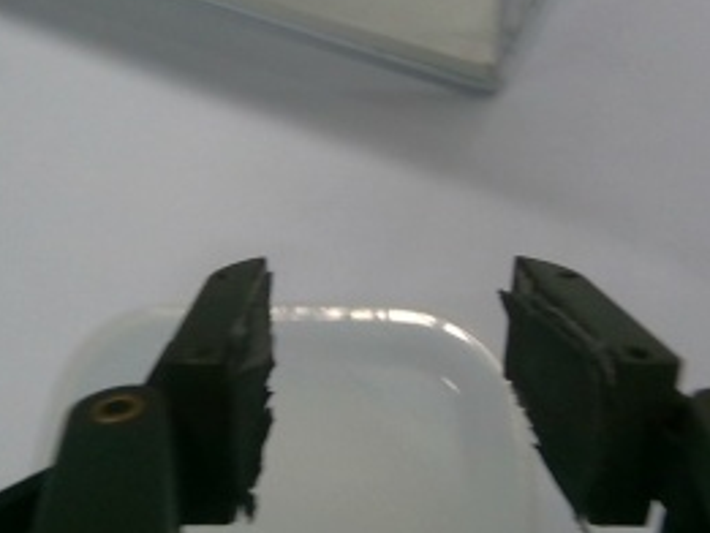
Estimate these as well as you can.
the spot at <25, 395> camera distance:
231 mm.
spatial distance the spot at <25, 395> to the container at <376, 466>:
144 mm.
nearer the camera, the spot at <44, 164> or the spot at <556, 248>:
The spot at <556, 248>.
